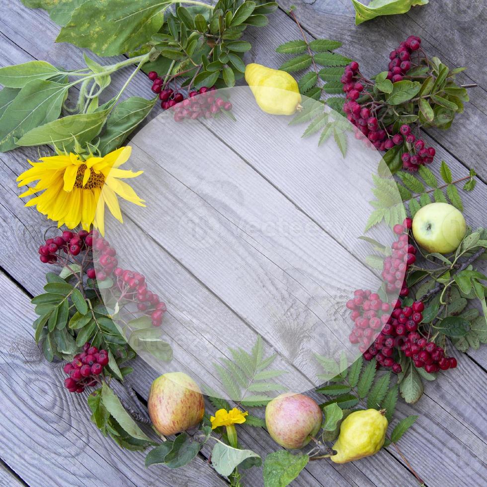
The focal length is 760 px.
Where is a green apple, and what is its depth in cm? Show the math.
Position in the image: (439, 227)
Endpoints: (412, 222), (465, 232)
Apparent span = √((465 - 412)² + (232 - 222)²) = 54 px
True span ≈ 5.8 cm
Depth = focal length · true span / apparent span = 760 · 5.8 / 54 = 81.6 cm
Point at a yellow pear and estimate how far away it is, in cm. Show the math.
Position in the image: (273, 89)
Endpoints: (245, 66), (298, 109)
Apparent span = √((298 - 245)² + (109 - 66)²) = 68 px
True span ≈ 7.4 cm
Depth = focal length · true span / apparent span = 760 · 7.4 / 68 = 82.7 cm
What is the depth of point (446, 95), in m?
0.834
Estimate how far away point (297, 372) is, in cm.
80.9
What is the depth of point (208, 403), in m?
0.851
